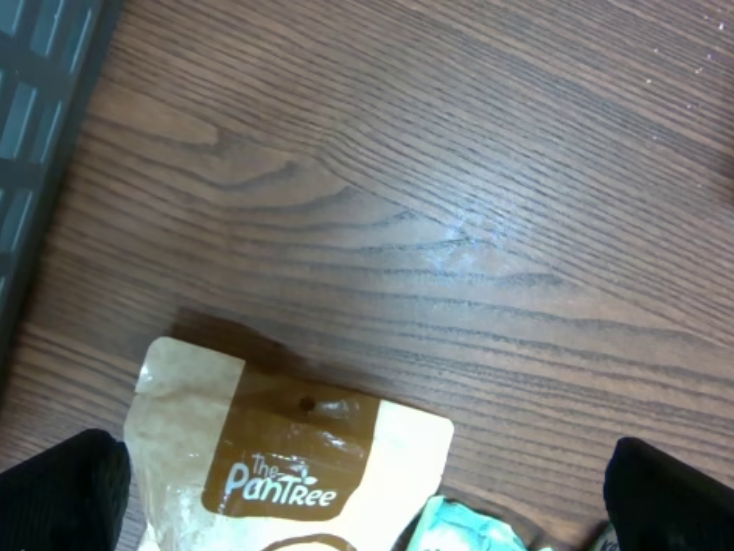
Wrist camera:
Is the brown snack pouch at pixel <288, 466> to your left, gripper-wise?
Yes
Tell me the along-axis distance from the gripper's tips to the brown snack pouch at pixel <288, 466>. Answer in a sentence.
The axial distance from the jaws to the brown snack pouch at pixel <288, 466> is 9.7 centimeters.
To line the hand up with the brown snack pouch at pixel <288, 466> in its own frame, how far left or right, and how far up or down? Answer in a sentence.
To center the brown snack pouch at pixel <288, 466> on the tool axis, the gripper moves 3.2 centimeters left and 10.3 centimeters down.
